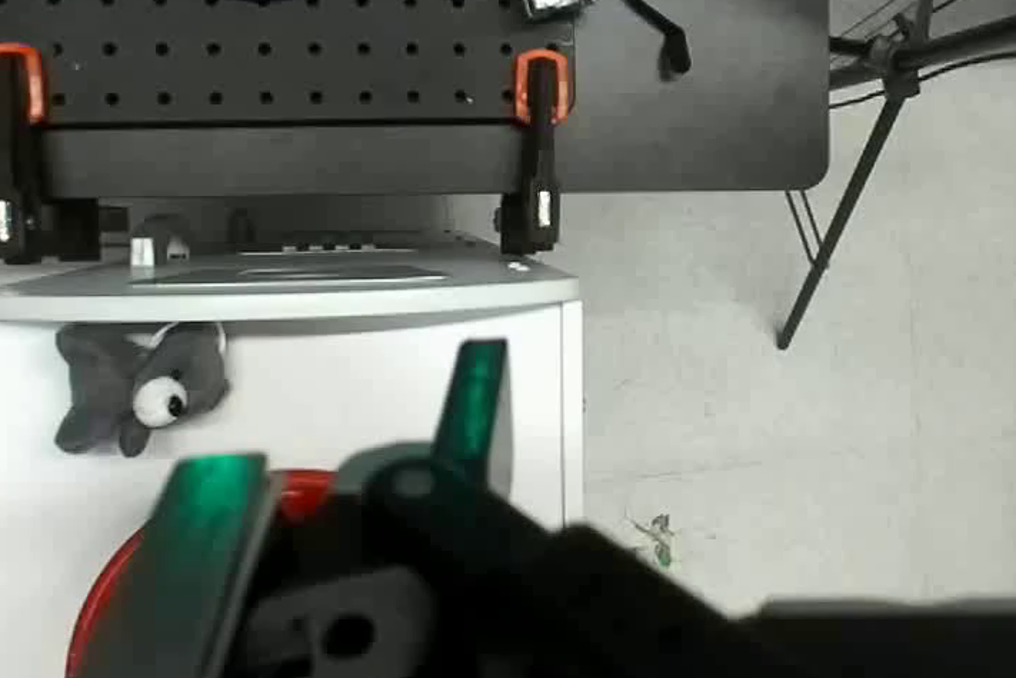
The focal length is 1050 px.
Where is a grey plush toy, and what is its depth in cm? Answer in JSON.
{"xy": [146, 388], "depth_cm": 40.0}
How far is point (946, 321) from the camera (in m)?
1.375
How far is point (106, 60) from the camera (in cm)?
52.8
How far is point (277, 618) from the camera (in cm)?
10.6
